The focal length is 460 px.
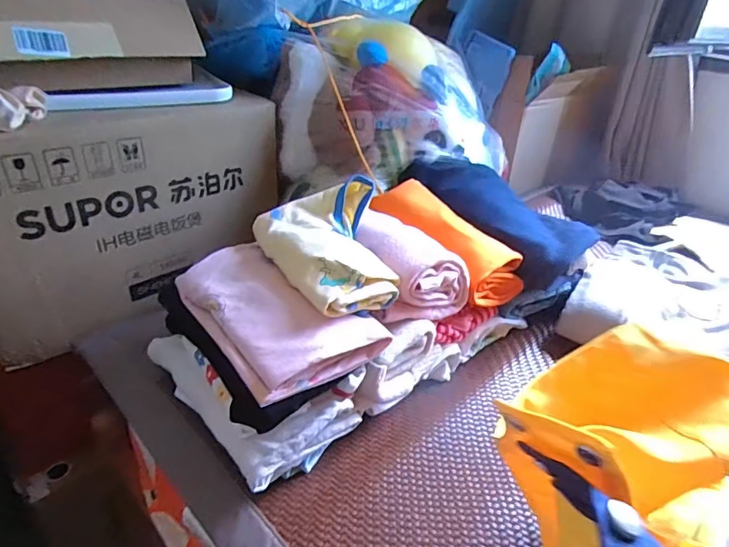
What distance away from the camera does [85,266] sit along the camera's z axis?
598mm

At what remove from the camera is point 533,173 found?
1.158 m

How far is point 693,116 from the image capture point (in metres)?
1.115

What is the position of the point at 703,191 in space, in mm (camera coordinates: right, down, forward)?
(860, -208, 1170)

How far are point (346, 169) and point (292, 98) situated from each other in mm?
139

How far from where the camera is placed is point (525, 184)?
1152 mm

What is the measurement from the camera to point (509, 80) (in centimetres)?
106.4

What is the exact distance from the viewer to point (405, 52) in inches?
29.23

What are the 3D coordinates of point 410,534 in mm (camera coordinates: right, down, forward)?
(42, 236, 420)

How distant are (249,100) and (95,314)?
1.220ft

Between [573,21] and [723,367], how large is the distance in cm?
119.2

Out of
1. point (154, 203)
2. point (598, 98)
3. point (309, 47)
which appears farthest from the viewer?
point (598, 98)

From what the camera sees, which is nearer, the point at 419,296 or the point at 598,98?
the point at 419,296

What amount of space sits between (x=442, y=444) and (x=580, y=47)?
122.0cm

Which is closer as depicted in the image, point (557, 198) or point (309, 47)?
point (309, 47)

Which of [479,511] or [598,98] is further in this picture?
[598,98]

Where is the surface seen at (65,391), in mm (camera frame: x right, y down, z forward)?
(-418, 165, 653)

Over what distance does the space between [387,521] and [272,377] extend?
178 millimetres

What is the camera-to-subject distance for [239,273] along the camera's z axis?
0.464m

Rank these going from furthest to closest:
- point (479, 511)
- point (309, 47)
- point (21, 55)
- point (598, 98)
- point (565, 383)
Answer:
1. point (598, 98)
2. point (309, 47)
3. point (21, 55)
4. point (479, 511)
5. point (565, 383)

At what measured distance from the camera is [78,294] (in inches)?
23.87

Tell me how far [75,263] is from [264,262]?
0.279 metres

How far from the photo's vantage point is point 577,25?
1.250 metres
